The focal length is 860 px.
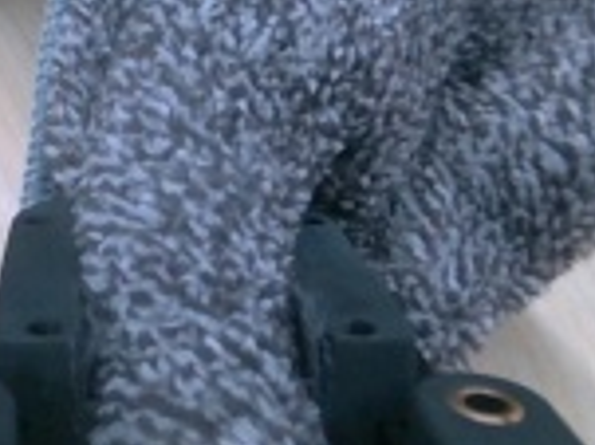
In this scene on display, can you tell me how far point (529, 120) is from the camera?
104 mm

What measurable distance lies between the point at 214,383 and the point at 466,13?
0.055m

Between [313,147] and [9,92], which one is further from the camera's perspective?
[9,92]

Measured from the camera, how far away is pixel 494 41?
0.106 m

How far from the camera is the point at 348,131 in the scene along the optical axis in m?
0.101

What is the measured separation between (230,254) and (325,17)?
0.030 m

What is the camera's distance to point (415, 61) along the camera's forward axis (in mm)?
103

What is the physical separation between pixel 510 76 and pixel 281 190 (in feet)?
0.102

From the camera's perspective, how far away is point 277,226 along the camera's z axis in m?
0.091

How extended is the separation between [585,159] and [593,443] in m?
0.077

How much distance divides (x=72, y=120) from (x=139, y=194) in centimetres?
1.7

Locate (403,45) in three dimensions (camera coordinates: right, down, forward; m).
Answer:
(0.011, -0.020, 0.101)

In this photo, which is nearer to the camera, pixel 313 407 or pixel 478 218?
pixel 313 407

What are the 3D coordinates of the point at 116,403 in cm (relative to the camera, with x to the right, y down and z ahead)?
(-1.6, 1.6, 7.4)

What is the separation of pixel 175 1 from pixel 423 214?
3.8cm

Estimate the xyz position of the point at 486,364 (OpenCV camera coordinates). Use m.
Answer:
(0.033, 0.026, 0.166)

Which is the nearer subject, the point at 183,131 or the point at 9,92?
the point at 183,131

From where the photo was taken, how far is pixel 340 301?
0.083 metres

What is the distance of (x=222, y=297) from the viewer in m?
0.082

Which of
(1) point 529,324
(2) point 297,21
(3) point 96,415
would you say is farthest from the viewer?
(1) point 529,324

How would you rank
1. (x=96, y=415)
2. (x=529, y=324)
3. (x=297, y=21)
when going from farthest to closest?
(x=529, y=324), (x=297, y=21), (x=96, y=415)

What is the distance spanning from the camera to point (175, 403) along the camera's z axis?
0.073m

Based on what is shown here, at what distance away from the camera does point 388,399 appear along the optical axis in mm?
78
